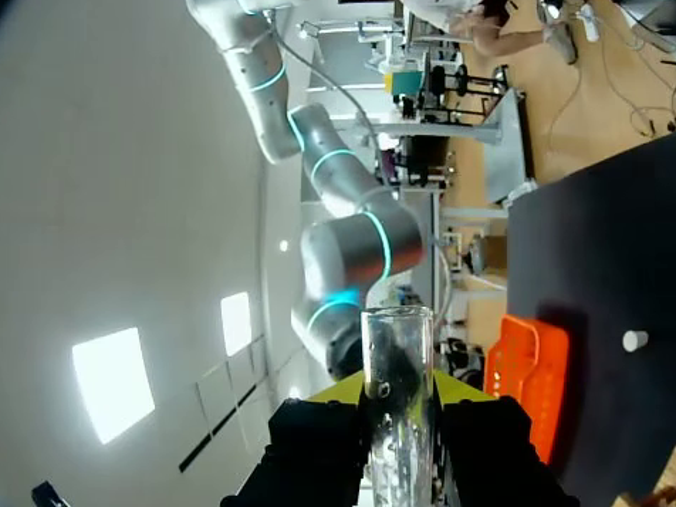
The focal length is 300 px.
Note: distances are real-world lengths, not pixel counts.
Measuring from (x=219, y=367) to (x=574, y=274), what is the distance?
297.2cm

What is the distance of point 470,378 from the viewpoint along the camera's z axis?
5.489ft

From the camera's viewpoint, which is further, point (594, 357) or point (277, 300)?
point (277, 300)

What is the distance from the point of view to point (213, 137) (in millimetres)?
2607

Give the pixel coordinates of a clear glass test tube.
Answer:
[396,374]

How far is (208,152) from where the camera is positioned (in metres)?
2.55

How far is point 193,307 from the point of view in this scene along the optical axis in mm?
2360

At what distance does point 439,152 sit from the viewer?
14.077 ft

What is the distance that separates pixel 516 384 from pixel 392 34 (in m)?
4.74

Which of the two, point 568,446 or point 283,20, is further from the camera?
point 283,20

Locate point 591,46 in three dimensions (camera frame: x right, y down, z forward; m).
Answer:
(1.180, -1.084, 0.824)

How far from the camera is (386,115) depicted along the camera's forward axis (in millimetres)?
5215

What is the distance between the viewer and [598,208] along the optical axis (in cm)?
27.6

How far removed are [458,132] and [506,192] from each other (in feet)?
1.95

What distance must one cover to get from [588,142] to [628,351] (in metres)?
1.42

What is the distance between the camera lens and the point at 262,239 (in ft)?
12.50

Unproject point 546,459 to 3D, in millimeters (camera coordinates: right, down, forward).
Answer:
(325, 350, 324)

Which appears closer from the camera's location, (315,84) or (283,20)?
(283,20)
